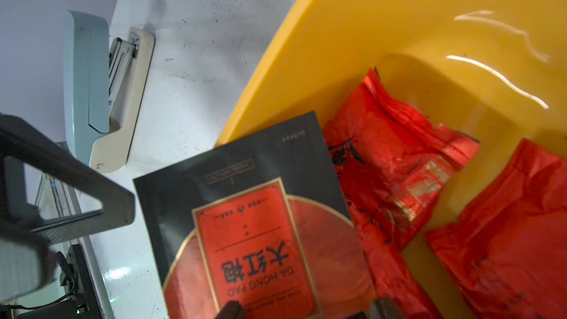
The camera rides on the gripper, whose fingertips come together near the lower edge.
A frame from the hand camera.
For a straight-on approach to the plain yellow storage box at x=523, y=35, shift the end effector 8 cm right and 8 cm up.
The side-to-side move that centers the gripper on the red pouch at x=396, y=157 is 4 cm right.
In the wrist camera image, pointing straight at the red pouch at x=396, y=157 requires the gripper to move up.
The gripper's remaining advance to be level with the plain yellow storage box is 4 cm.
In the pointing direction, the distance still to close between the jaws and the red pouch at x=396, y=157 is 3 cm.
